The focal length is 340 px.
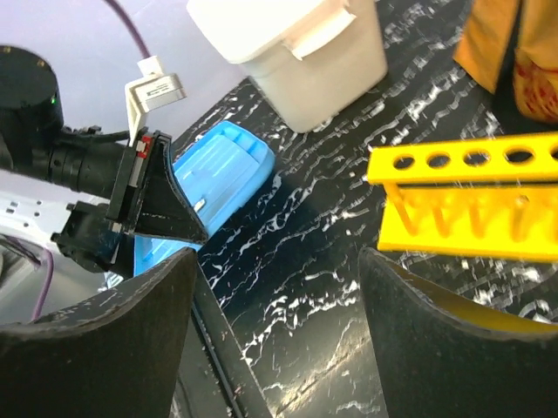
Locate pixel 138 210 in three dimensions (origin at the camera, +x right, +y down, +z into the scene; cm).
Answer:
(-13.8, -0.2, 32.5)

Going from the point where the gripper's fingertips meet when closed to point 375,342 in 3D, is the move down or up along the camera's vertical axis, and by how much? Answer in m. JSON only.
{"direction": "down", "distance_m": 0.028}

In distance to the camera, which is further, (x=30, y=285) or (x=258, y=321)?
(x=30, y=285)

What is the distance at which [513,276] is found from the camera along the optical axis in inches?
12.68

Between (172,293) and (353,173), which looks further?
(353,173)

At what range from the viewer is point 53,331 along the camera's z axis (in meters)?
0.061

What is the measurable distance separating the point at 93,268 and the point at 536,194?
21.64 inches

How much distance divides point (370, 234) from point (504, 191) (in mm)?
148

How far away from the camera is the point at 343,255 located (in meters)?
0.418

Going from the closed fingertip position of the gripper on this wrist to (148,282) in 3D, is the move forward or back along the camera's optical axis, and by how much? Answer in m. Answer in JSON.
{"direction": "back", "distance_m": 0.048}

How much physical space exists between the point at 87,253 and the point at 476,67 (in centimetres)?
57.3

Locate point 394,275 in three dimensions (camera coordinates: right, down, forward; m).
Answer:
(0.035, 0.020, 0.106)

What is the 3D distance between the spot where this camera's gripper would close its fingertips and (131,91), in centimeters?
23.4

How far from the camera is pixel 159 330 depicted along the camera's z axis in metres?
0.103

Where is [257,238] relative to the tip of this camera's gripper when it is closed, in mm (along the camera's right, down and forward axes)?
(-34, 18, 348)

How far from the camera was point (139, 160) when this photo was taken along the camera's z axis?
0.309 meters

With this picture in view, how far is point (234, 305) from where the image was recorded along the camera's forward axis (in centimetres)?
45.7

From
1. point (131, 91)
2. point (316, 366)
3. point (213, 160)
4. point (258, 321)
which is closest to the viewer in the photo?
point (131, 91)

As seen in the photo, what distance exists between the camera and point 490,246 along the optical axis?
0.334 metres

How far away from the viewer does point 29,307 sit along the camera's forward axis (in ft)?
2.240

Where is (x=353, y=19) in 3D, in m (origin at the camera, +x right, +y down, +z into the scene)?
(0.086, -0.235, 0.411)

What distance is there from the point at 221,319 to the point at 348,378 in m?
0.188

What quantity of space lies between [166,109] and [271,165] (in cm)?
37.6

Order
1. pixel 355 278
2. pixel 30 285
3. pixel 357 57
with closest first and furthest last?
pixel 355 278 → pixel 357 57 → pixel 30 285

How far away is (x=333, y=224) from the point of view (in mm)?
448

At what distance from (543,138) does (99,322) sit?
344mm

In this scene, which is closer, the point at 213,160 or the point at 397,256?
the point at 397,256
